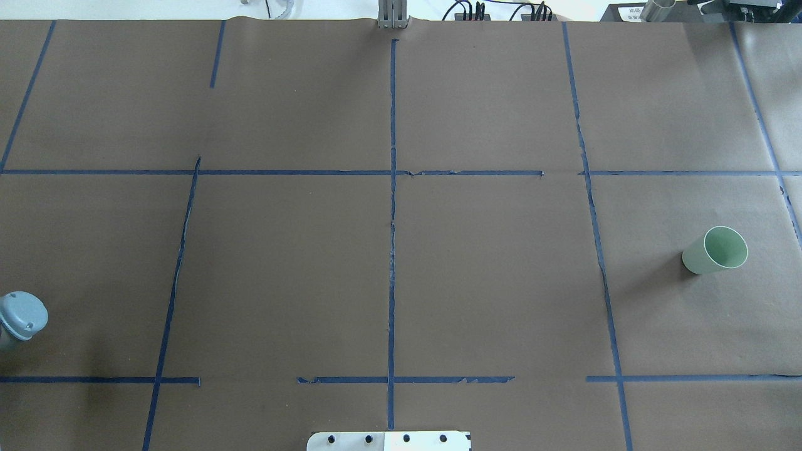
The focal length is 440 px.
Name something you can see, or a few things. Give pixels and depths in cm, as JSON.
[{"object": "steel tumbler cup", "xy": [652, 12], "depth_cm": 107.9}, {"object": "green plastic cup", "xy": [720, 248], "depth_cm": 80.6}, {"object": "aluminium frame post", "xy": [391, 14], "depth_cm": 99.2}]
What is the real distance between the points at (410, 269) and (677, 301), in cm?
49.5
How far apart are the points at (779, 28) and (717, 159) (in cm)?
42.5
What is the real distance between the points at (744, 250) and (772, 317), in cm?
14.8
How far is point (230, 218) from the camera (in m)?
0.857
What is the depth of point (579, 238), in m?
0.852
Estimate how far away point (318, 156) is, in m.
0.906
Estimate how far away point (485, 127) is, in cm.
93.7
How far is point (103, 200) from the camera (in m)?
0.865
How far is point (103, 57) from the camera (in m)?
0.986
